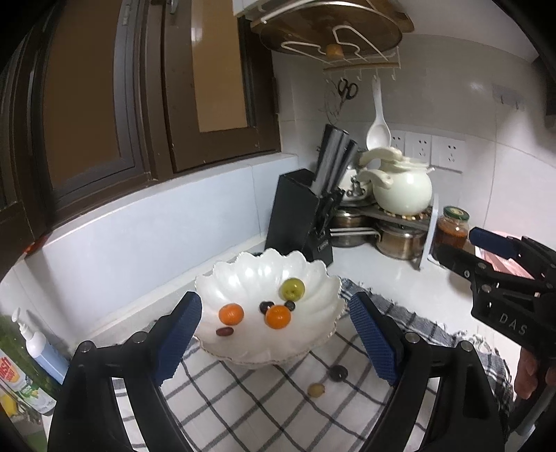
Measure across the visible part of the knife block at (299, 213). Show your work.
Actual size ≈ 13.0 cm
Edges: (272, 208), (329, 220)
Size in the image = sqrt((329 - 272)^2 + (220 - 208)^2) = 58 px
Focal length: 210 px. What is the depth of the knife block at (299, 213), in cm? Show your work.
Depth = focal length * actual size / size in the image = 210 * 13.0 / 58 = 47.1 cm
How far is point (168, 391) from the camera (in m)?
0.247
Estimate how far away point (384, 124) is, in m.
0.450
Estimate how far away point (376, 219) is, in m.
0.536
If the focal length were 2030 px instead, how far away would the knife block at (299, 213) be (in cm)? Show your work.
Depth = focal length * actual size / size in the image = 2030 * 13.0 / 58 = 455.0 cm
